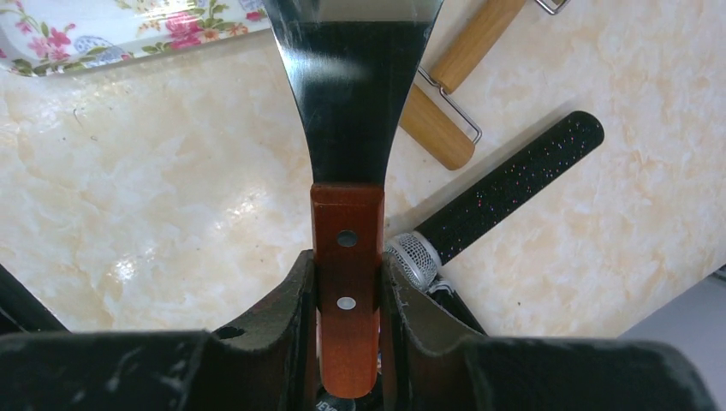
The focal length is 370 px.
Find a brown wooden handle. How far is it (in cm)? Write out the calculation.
Location: (482, 32)
Edge pixels: (464, 28), (490, 49)
Apparent size = √((490 − 464)² + (49 − 28)²) = 33 px
True size ≈ 2.4 cm
Distance = focal length × true size / apparent size = 370 × 2.4 / 33 = 26.9 cm
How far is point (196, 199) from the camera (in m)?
0.266
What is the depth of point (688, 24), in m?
0.361
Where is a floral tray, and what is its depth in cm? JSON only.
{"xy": [62, 34], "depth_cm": 21.2}
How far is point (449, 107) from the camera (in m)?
0.308
